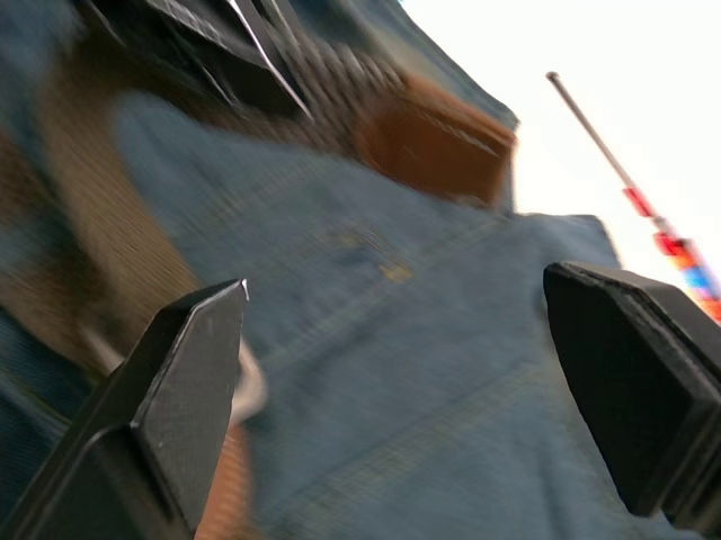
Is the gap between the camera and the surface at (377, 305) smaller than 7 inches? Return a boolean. False
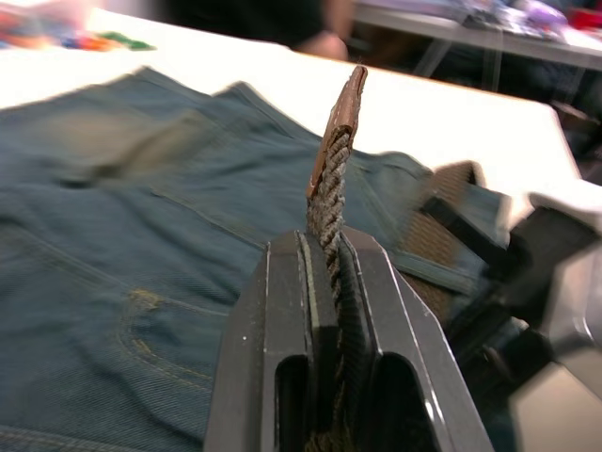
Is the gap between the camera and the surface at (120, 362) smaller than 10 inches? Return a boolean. True
